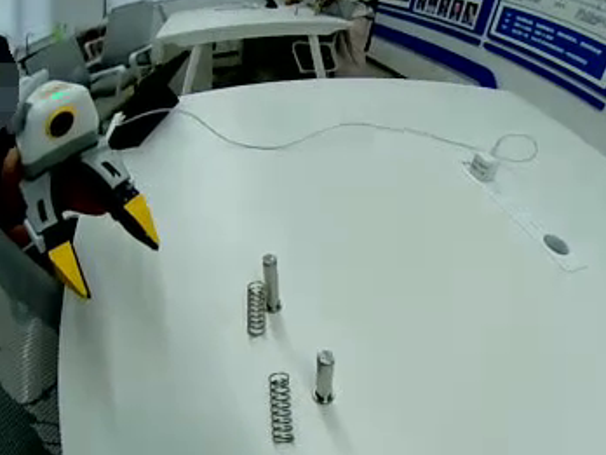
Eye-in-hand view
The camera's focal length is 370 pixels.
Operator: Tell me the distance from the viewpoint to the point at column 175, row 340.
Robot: About 295mm.
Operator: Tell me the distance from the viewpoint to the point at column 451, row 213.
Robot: About 443mm.
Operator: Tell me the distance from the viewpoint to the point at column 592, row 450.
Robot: About 192mm.
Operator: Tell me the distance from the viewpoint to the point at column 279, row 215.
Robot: About 429mm.
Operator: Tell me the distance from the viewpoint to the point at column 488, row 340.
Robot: About 290mm.
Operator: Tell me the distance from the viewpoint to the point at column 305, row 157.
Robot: About 541mm.
